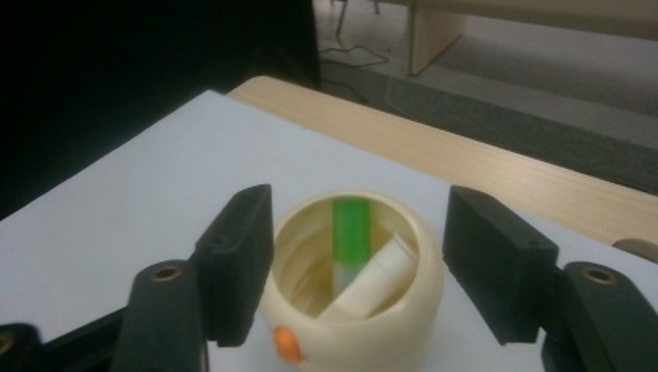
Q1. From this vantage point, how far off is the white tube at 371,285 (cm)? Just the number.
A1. 18.4

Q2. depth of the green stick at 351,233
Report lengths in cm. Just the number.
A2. 20.3

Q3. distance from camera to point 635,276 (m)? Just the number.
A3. 0.248

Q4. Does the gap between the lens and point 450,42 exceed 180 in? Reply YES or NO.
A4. NO.

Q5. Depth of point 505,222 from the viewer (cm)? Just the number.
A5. 7.8

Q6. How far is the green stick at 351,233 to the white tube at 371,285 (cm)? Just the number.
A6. 3.4

